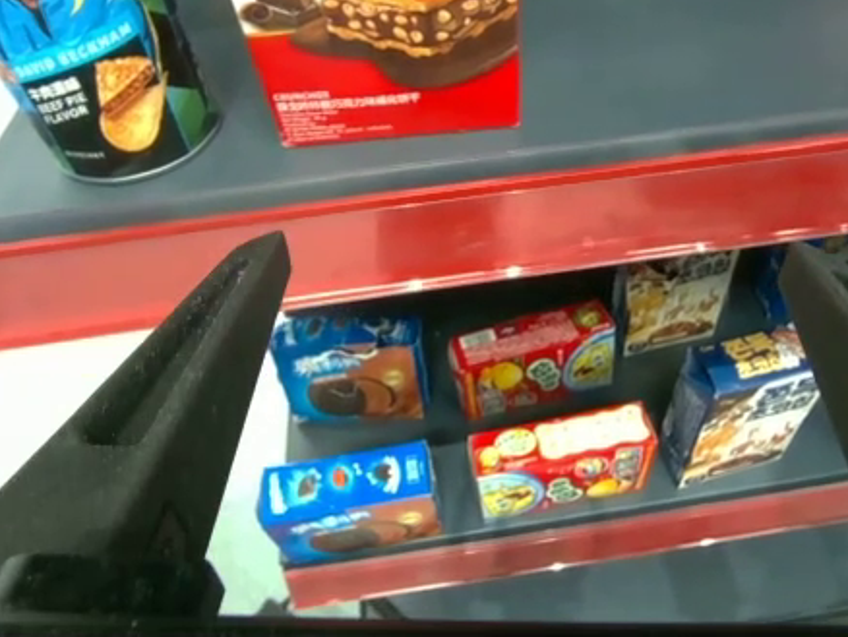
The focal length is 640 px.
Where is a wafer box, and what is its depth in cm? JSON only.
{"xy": [378, 18], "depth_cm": 21.2}
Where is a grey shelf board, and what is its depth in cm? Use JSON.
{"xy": [775, 43], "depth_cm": 28.6}
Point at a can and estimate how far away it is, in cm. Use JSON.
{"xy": [60, 6], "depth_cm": 19.6}
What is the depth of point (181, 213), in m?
0.237
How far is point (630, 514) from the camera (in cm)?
55.1
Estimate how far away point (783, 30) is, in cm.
29.4
